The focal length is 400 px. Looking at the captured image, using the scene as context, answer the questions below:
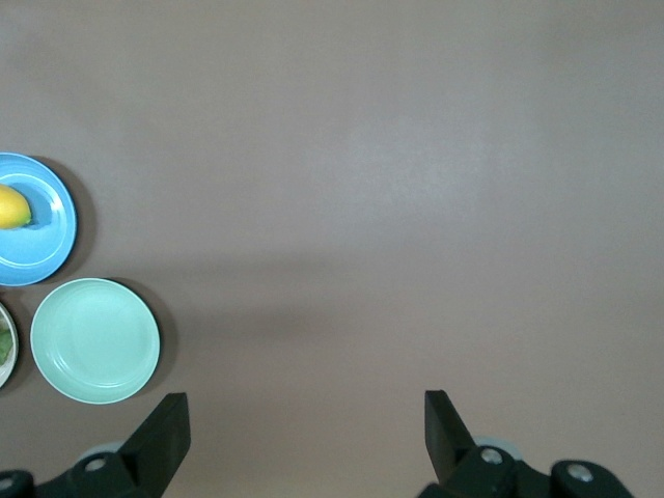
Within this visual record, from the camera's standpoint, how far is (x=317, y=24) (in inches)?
22.65

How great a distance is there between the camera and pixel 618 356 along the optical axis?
0.620m

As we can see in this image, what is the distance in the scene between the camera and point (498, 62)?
22.67 inches

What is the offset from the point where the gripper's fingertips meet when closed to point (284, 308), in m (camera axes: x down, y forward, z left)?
(0.030, 0.460, 0.066)

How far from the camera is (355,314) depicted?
0.622m

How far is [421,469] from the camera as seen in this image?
64.8 centimetres

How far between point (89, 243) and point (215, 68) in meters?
0.329

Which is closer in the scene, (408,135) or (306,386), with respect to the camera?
(408,135)

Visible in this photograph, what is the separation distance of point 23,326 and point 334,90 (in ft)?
1.999

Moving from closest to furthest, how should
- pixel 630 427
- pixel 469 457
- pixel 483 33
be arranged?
pixel 469 457 → pixel 483 33 → pixel 630 427

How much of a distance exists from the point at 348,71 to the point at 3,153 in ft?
1.676

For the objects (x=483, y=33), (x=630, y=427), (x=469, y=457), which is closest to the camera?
(x=469, y=457)

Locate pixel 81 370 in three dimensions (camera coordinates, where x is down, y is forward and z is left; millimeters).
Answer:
(190, 628, 399)

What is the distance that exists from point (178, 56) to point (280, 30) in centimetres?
15.4

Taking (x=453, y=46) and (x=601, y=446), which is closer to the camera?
(x=453, y=46)

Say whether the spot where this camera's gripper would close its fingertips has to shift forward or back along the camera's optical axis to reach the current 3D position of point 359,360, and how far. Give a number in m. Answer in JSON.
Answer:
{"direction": "forward", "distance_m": 0.466}

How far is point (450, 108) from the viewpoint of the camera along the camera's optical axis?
584mm

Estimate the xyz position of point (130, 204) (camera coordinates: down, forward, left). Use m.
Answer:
(-0.070, 0.610, 0.312)

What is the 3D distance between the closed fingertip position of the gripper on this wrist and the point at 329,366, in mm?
484

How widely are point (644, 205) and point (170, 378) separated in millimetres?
776

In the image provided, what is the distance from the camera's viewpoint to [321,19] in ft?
1.885

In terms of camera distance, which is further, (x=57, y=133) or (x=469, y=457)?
(x=57, y=133)

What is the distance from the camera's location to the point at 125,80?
23.23 inches

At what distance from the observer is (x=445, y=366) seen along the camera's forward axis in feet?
2.060

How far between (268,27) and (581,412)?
2.495 ft

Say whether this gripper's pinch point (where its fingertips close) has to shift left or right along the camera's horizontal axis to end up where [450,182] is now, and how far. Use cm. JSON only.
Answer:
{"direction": "right", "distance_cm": 18.4}

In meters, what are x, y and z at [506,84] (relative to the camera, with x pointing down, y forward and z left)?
(-0.241, 0.579, -0.250)
